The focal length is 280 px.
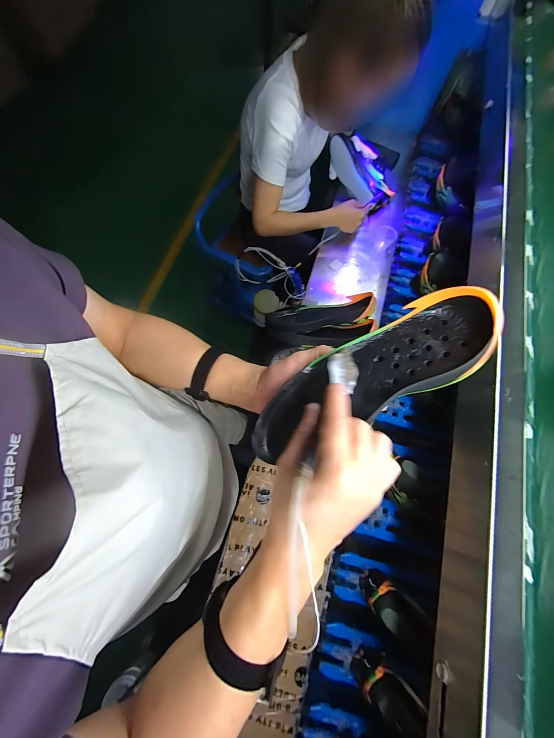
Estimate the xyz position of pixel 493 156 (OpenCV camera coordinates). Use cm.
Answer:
(68.2, -67.1, 89.2)

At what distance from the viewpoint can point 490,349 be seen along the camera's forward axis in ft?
0.817

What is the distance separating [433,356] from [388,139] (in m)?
1.394

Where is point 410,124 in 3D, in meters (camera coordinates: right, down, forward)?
(0.543, -0.995, 1.146)

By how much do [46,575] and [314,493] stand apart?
0.537 feet

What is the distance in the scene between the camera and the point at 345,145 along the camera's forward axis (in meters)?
0.893

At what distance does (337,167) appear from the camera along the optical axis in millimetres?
934

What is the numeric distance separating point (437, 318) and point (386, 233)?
2.443ft

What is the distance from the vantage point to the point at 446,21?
0.858m

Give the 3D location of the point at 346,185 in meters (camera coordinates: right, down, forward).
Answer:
(0.226, -0.605, 0.927)

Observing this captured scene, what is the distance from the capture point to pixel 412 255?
0.978m

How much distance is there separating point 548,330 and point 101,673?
2.665 ft

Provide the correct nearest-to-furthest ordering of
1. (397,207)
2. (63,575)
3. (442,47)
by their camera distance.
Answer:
(63,575) → (442,47) → (397,207)

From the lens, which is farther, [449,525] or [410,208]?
[410,208]

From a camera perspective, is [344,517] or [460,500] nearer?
[344,517]

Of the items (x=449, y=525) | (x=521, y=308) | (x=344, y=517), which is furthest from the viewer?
(x=449, y=525)

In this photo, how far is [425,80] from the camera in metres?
1.013

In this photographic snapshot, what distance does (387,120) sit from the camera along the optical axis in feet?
3.803

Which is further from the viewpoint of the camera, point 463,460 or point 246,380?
point 463,460

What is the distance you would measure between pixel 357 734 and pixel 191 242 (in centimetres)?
191.6

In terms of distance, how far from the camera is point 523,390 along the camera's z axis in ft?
1.222

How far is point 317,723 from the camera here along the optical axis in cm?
61.1

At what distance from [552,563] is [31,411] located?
0.517m
